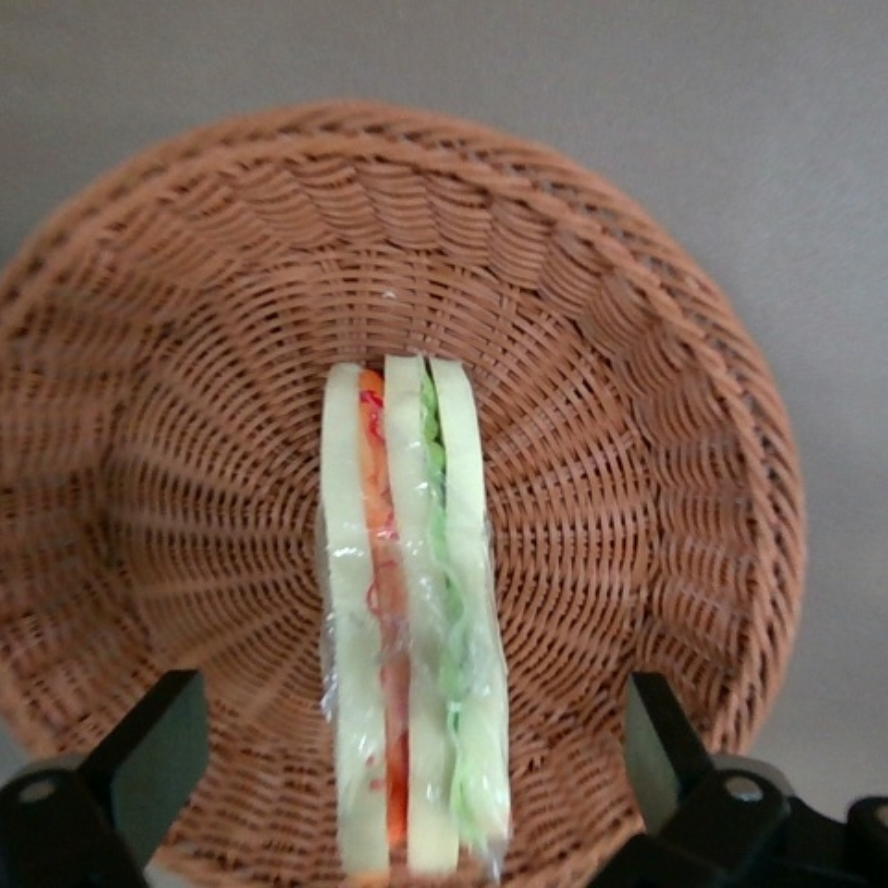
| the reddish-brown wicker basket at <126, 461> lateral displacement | 12.4 centimeters to the left |
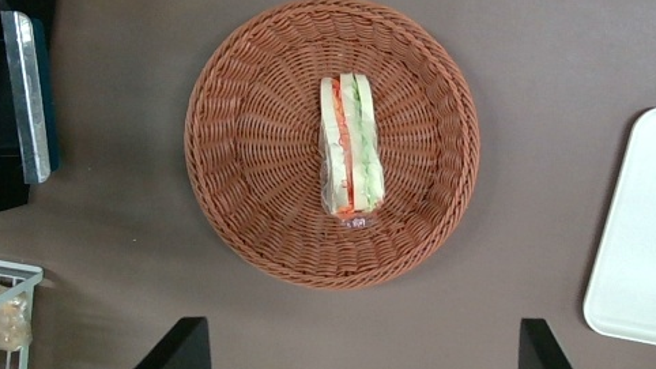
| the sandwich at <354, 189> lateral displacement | 3.3 centimeters to the left |
